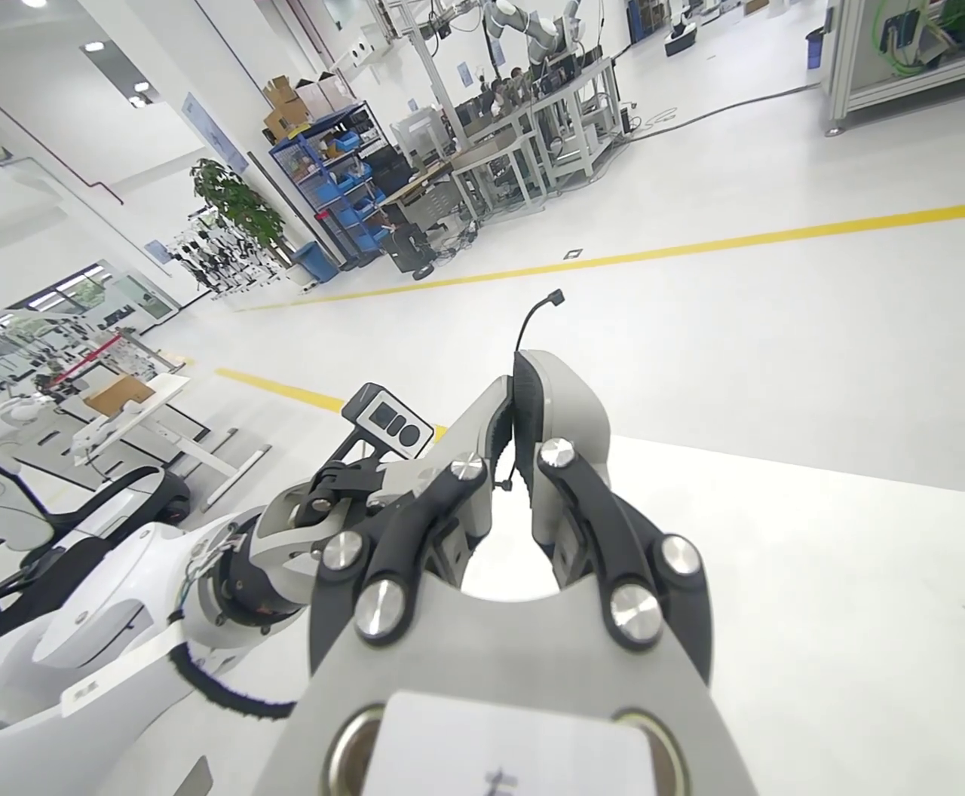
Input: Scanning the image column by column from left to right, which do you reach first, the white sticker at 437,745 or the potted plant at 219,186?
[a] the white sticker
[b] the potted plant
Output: b
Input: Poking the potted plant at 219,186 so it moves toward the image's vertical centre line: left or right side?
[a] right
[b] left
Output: b
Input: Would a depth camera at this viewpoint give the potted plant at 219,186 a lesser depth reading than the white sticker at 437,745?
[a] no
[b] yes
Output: a
